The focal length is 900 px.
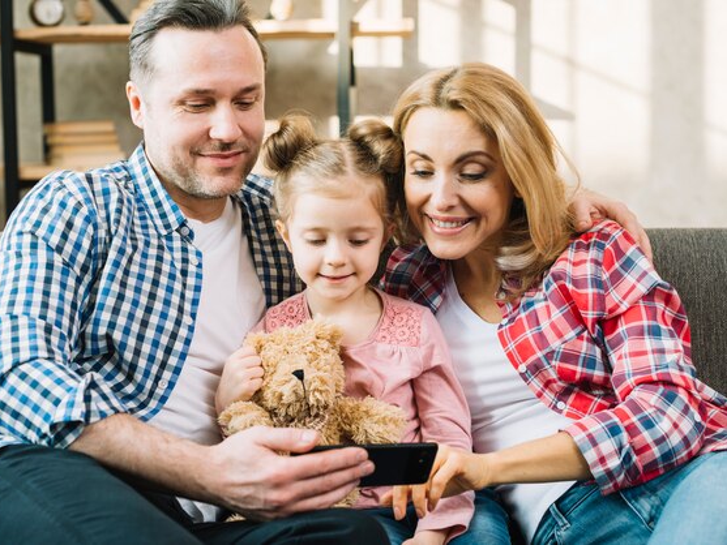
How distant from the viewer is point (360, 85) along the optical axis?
136 inches

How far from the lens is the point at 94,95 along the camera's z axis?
3.50 m

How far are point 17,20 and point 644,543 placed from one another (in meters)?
3.07

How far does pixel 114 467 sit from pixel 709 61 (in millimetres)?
2909

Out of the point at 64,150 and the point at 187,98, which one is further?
the point at 64,150

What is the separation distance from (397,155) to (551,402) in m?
0.50

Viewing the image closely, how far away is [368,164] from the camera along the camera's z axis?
60.6 inches

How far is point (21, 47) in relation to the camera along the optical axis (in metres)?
3.23

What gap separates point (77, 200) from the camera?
1489 mm

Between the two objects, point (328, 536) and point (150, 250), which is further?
point (150, 250)

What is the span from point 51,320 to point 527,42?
8.21 ft

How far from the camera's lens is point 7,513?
1167mm

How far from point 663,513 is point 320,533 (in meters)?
0.51

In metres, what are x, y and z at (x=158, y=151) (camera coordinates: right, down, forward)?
(-0.38, -0.22, 1.65)

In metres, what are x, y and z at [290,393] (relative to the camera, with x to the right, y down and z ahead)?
(-0.11, 0.17, 1.29)

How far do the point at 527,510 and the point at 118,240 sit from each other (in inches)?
32.7

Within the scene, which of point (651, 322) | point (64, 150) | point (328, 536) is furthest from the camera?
point (64, 150)

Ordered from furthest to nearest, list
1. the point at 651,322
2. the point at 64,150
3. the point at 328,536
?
the point at 64,150 > the point at 651,322 > the point at 328,536

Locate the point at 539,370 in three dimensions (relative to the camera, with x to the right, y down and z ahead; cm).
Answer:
(30, 17, 154)

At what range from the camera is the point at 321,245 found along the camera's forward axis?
4.86 ft

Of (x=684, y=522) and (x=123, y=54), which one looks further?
(x=123, y=54)

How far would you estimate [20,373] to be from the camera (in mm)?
1299

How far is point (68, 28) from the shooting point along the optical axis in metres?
3.13
